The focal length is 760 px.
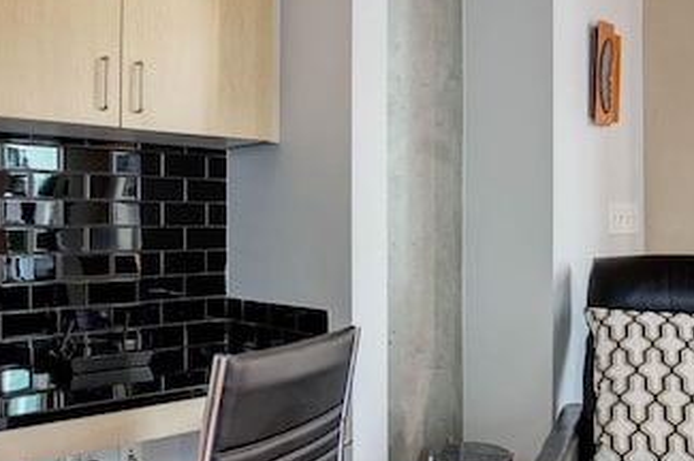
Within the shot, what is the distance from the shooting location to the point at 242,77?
89.0 inches

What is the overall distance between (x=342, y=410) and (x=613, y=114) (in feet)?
5.05

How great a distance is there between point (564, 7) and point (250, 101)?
108 cm

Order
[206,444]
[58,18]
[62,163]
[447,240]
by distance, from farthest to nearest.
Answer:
[447,240], [62,163], [58,18], [206,444]

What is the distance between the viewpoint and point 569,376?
2491mm

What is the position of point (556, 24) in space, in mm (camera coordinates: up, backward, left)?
(680, -2425, -692)

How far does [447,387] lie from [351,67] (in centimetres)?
124

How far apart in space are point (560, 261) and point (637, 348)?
488 millimetres

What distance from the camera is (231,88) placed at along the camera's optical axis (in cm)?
224

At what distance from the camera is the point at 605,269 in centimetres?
231

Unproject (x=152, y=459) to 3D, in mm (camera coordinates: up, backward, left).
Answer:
(-729, -2493, 607)

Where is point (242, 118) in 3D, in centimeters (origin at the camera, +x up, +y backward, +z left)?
(33, -226, 30)

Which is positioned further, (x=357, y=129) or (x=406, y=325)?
(x=406, y=325)

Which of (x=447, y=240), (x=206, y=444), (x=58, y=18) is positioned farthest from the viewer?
(x=447, y=240)

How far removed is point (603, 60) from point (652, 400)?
1.21m

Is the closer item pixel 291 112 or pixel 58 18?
pixel 58 18

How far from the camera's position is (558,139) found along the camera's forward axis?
2430 mm

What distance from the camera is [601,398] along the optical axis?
2001mm

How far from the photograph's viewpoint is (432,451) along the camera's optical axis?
267cm

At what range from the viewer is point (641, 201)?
2778mm

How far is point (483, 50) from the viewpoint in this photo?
8.68 ft

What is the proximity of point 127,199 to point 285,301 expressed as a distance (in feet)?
1.91

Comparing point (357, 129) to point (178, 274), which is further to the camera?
point (178, 274)
